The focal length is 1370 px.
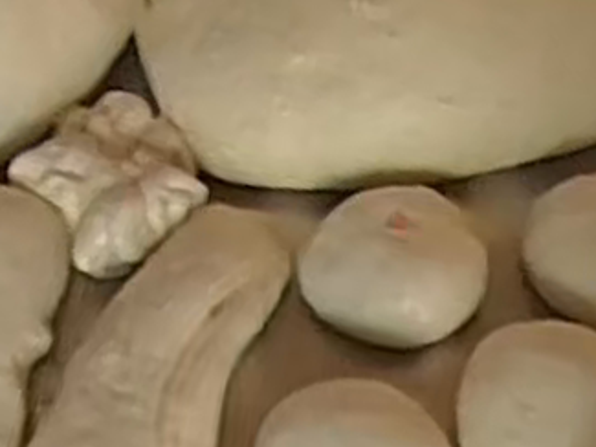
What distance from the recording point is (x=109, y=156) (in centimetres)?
68.6

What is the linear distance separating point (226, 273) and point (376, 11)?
0.487ft

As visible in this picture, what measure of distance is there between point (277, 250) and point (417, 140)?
0.091 m

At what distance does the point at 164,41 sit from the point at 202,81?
0.125 feet

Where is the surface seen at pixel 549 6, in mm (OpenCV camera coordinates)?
(126, -109, 680)

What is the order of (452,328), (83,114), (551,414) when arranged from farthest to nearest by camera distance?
1. (83,114)
2. (452,328)
3. (551,414)

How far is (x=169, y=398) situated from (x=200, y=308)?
47 mm

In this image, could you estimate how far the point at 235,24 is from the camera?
69.3 centimetres

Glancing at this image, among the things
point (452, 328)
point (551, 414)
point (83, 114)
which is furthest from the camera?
point (83, 114)

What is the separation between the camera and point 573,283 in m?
0.649

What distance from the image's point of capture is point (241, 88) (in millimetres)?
686

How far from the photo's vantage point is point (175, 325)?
1.996 ft

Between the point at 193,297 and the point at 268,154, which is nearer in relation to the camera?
the point at 193,297

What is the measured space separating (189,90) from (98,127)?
0.050 m

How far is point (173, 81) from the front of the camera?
718 mm

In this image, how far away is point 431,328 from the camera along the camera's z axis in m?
0.635

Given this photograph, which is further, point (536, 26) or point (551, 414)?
point (536, 26)

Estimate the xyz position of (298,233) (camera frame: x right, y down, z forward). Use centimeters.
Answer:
(0.0, 0.5, 69.5)

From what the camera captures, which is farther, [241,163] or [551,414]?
[241,163]

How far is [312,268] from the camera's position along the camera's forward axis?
0.641 m

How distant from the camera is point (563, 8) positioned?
0.681 meters

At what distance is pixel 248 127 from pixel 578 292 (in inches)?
7.14

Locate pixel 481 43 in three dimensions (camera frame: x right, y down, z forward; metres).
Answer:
(0.090, -0.089, 0.669)
